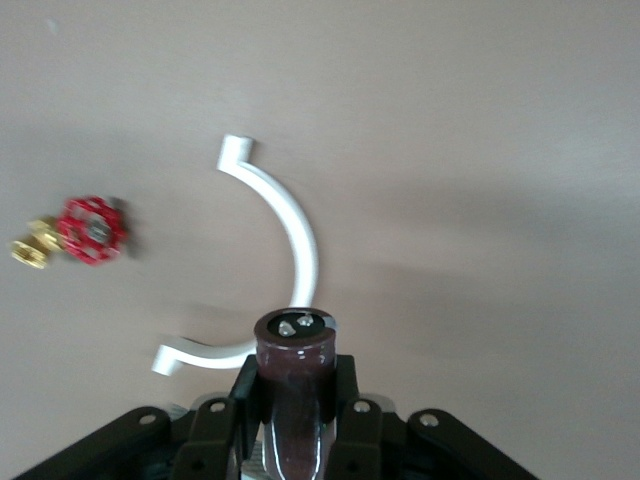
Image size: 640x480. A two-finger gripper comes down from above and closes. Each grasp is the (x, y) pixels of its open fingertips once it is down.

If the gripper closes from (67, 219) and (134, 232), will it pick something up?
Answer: Yes

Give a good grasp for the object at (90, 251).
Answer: [[94, 171], [107, 281]]

